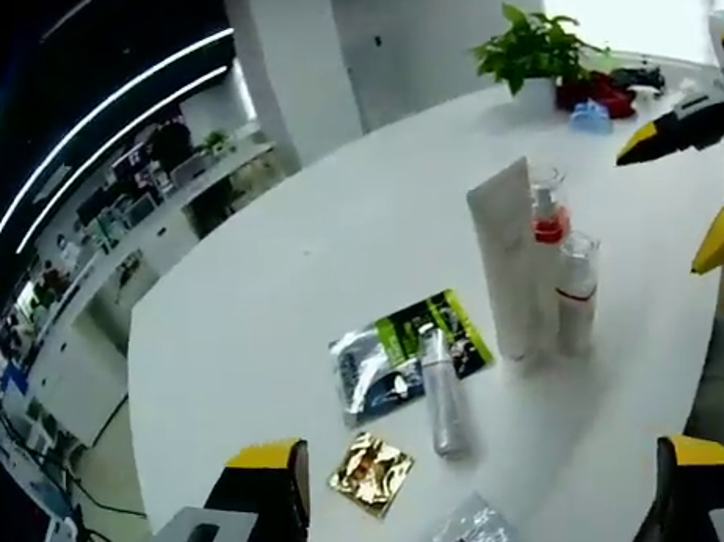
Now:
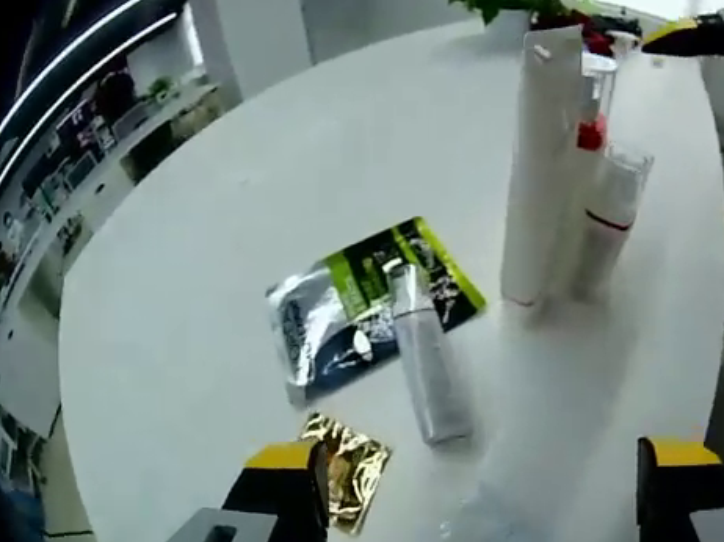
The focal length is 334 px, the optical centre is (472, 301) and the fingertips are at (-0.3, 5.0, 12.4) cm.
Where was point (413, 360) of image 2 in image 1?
[433, 397]
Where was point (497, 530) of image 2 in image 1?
[483, 522]
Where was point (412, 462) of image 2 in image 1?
[428, 469]
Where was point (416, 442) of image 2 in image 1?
[431, 455]
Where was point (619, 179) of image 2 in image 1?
[575, 262]
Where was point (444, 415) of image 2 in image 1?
[450, 436]
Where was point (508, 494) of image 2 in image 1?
[495, 496]
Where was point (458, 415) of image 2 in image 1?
[460, 436]
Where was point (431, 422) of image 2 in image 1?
[441, 440]
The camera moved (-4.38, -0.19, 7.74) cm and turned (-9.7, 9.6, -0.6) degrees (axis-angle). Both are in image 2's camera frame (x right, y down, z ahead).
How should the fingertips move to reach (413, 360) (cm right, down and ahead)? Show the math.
Match in image 1: (433, 397)
Lens distortion: small
Without the rotation = (433, 397) rotated by (9.7, -9.6, 0.6) degrees = (376, 339)
Disparity in x = 376 − 413 = -37 px
Pixels from centre = 376 − 472 = -96 px
Depth = (focal length × move right − pixels from centre × move ahead) ÷ disparity = (334 × (-4.38) − (-96) × 7.74) ÷ (-37) = (-1462.92 − (-743.04)) ÷ (-37) = -719.88 ÷ (-37) = 19.5 cm
Right of the camera = (x − centre x) × depth ÷ focal length = (413 − 472) × 19.5 ÷ 334 = -3.4 cm
Down from the camera = (y − centre y) × depth ÷ focal length = (360 − 301) × 19.5 ÷ 334 = 3.4 cm
From the fingertips = (right, down, depth) − fingertips = (-3.4, 3.4, 19.5) − (-0.3, 5.0, 12.4) = (-3.1, -1.6, 7.1) cm
If I closed now, would that point be between the fingertips? no
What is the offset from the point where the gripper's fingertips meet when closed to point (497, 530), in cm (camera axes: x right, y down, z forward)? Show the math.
Match in image 1: (483, 522)
Lens distortion: significant, but it mostly cancels in the depth
Without the rotation = (483, 522) rotated by (9.7, -9.6, 0.6) degrees = (426, 449)
Disparity in y = 449 − 530 = -81 px
Pixels from centre = 449 − 301 = 148 px
Depth = (focal length × move down − pixels from centre × move ahead) ÷ disparity = (334 × (-0.19) − 148 × 7.74) ÷ (-81) = (-63.46 − 1145.52) ÷ (-81) = -1208.98 ÷ (-81) = 14.9 cm
Right of the camera ≈ 1.3 cm
Down from the camera ≈ 12.4 cm
From the fingertips = (right, down, depth) − fingertips = (1.3, 12.4, 14.9) − (-0.3, 5.0, 12.4) = (1.6, 7.4, 2.5) cm
If I closed now, would that point be between the fingertips? no
